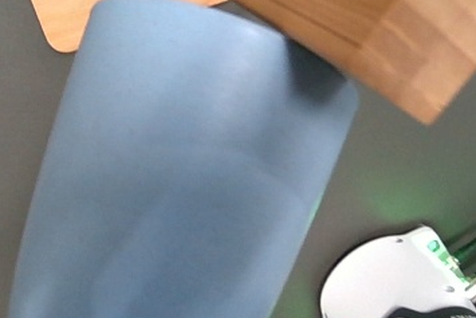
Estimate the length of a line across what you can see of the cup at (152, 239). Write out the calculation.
Physical span ≈ 6.9 cm
Edge pixels: (32, 195), (282, 288)
Span in pixels = sqrt((282 - 32)^2 + (288 - 195)^2) = 267 px
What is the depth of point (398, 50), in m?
0.093
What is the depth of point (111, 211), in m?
0.117
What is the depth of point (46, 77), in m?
0.415
